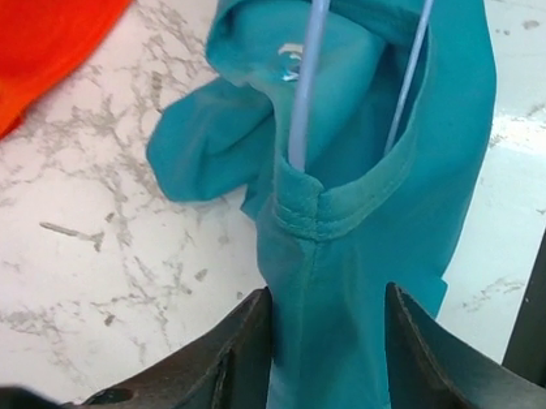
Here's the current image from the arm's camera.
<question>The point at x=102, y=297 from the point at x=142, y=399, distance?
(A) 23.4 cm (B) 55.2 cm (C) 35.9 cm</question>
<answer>(C)</answer>
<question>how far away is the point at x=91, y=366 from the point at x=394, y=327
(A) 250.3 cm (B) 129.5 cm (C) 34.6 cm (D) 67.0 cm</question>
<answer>(C)</answer>
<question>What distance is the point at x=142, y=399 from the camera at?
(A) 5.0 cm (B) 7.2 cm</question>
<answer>(B)</answer>
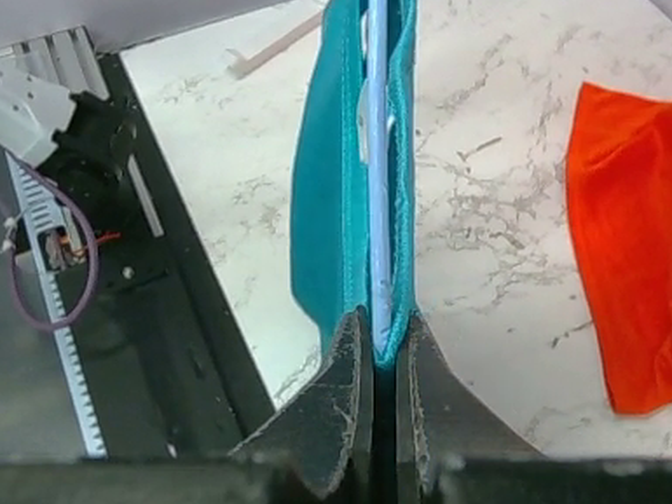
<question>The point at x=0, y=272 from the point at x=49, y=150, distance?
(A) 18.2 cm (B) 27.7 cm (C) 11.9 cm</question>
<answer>(A)</answer>
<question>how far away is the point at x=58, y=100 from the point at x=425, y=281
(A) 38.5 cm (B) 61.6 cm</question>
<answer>(A)</answer>
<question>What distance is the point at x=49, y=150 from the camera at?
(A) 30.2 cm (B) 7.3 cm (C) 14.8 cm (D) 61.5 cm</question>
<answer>(D)</answer>
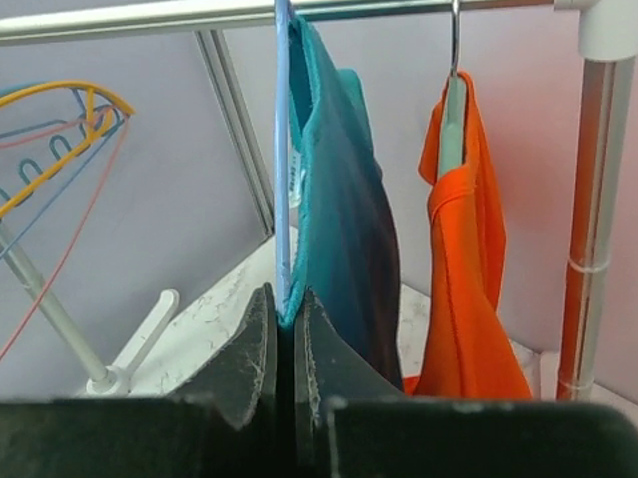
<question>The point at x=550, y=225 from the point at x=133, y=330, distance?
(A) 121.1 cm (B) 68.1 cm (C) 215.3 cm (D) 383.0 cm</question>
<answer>(B)</answer>
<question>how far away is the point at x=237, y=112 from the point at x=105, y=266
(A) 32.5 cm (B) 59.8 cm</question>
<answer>(A)</answer>
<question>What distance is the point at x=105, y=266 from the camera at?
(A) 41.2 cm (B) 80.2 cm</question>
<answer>(B)</answer>
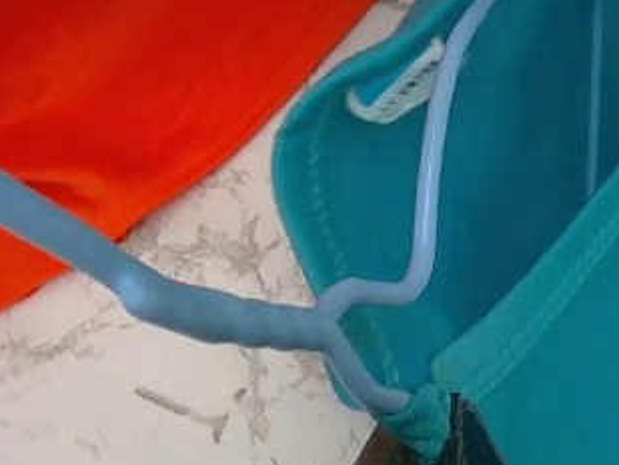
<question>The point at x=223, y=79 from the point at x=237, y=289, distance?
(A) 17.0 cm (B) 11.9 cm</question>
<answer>(B)</answer>
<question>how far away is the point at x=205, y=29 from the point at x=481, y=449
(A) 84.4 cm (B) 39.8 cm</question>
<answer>(B)</answer>
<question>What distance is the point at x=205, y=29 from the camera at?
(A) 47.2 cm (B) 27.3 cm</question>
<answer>(A)</answer>
